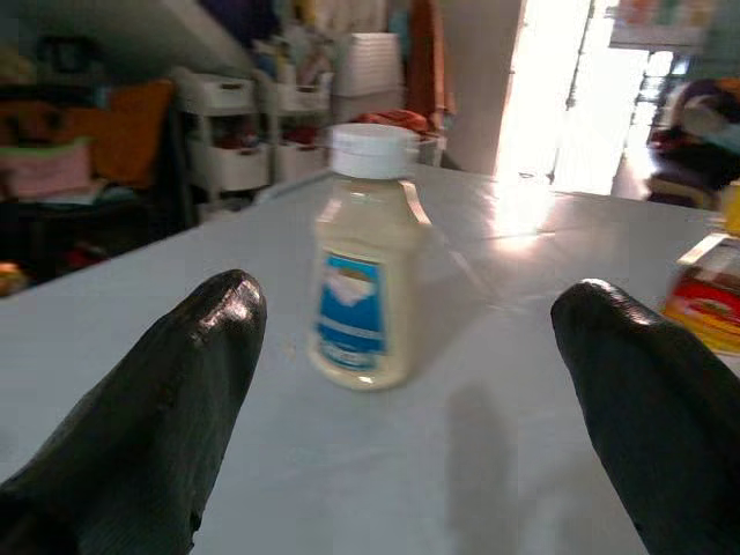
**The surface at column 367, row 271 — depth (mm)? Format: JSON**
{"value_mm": 212}

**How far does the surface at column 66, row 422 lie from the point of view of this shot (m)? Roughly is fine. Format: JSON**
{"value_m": 0.06}

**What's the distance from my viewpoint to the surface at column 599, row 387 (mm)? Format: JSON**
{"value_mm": 84}

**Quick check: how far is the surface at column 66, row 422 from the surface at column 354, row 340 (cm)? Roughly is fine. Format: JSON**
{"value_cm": 17}

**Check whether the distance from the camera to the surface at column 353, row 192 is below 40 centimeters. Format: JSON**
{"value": true}

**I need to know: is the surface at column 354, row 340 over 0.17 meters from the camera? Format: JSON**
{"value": true}

